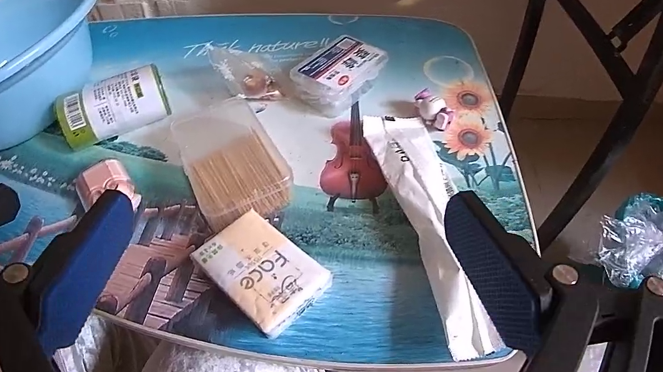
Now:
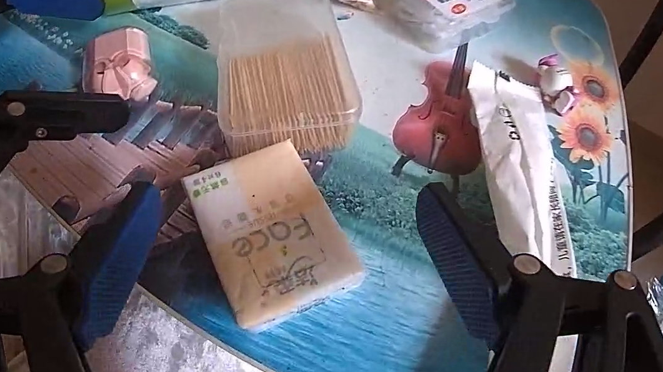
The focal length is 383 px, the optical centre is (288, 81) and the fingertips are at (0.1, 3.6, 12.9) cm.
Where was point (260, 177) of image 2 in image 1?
[241, 237]
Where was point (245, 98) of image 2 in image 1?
[210, 190]
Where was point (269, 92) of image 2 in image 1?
[225, 181]
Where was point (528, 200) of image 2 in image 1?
[426, 197]
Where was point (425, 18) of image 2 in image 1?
[321, 94]
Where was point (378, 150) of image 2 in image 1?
[313, 198]
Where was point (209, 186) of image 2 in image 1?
[210, 253]
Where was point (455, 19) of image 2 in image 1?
[342, 88]
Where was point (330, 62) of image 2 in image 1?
[261, 147]
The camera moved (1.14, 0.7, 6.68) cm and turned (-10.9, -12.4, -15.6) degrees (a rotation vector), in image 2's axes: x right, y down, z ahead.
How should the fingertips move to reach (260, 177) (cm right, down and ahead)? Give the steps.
In image 1: (241, 237)
Lens distortion: too large to triangulate
Estimated depth ≈ 13.2 cm
Right of the camera = (x - centre x) × depth / focal length = (260 - 288) × 13.2 / 383 = -1.0 cm
Down from the camera = (y - centre y) × depth / focal length = (177 - 81) × 13.2 / 383 = 3.3 cm
From the fingertips = (right, down, depth) - fingertips = (-1.0, 3.3, 13.2) - (0.1, 3.6, 12.9) = (-1.1, -0.3, 0.3) cm
Between the fingers? yes
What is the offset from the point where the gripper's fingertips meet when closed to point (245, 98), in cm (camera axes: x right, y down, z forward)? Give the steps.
In image 1: (210, 190)
Lens distortion: too large to triangulate
Estimated depth ≈ 16.3 cm
Right of the camera = (x - centre x) × depth / focal length = (245 - 288) × 16.3 / 383 = -1.8 cm
Down from the camera = (y - centre y) × depth / focal length = (98 - 81) × 16.3 / 383 = 0.7 cm
From the fingertips = (right, down, depth) - fingertips = (-1.8, 0.7, 16.3) - (0.1, 3.6, 12.9) = (-1.9, -2.9, 3.4) cm
Between the fingers? no
